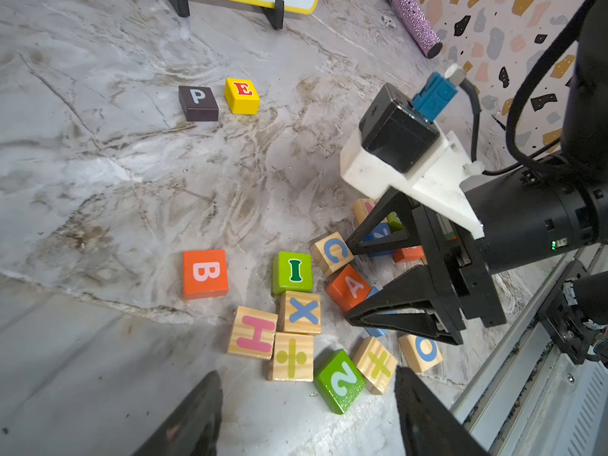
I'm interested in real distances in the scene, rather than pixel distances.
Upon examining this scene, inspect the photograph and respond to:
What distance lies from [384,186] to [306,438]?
0.165 metres

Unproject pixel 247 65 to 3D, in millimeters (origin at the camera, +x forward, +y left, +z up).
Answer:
(333, 70, 191)

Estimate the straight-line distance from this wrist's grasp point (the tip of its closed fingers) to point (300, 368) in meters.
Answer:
0.092

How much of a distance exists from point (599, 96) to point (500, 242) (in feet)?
0.262

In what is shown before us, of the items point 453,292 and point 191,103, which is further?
point 191,103

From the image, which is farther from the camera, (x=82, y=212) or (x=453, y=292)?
(x=82, y=212)

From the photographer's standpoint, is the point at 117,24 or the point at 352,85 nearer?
the point at 117,24

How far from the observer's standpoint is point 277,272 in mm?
202

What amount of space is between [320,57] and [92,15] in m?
0.284

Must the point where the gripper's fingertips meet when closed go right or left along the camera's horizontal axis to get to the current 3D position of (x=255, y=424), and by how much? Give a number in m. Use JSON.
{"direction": "left", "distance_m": 0.035}

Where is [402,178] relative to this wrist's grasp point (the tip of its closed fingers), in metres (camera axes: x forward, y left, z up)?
(0.045, -0.050, 0.079)

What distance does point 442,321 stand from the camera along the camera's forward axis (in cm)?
15.2

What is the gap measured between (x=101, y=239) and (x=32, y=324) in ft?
0.185

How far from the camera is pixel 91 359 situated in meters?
0.151

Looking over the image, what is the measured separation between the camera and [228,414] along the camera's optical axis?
16.2cm

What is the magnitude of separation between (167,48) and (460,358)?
438mm

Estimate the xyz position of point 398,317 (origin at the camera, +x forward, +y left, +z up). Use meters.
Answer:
(0.190, -0.072, -0.064)

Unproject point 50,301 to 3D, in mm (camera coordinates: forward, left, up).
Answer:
(158, 152, -41)

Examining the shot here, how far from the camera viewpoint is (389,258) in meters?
0.275

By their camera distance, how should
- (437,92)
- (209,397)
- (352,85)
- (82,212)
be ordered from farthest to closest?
(352,85), (82,212), (437,92), (209,397)

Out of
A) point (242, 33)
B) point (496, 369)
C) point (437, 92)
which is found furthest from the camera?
point (242, 33)

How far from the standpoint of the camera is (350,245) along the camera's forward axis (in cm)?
24.4

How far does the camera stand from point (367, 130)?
0.133 metres

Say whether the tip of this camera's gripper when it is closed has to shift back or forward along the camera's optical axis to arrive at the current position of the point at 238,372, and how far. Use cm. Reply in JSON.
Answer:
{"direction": "forward", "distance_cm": 8.1}

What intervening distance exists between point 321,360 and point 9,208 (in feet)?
0.764

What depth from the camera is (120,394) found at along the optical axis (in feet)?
0.490

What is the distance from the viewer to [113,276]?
0.175 metres
